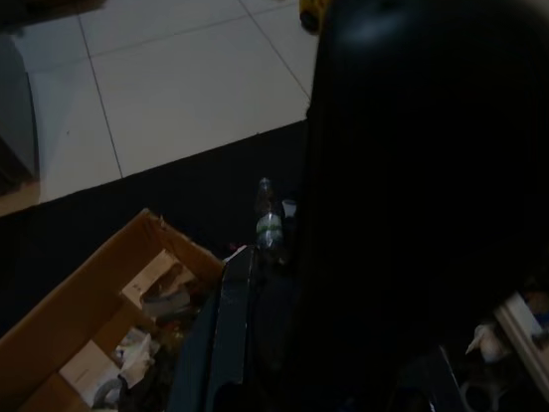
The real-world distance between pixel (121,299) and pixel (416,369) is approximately 0.625 metres.
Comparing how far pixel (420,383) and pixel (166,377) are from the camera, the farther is pixel (166,377).
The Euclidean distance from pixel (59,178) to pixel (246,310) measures 0.854 metres.
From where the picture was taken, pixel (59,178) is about 0.805 metres away.
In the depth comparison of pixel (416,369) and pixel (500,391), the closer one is pixel (416,369).
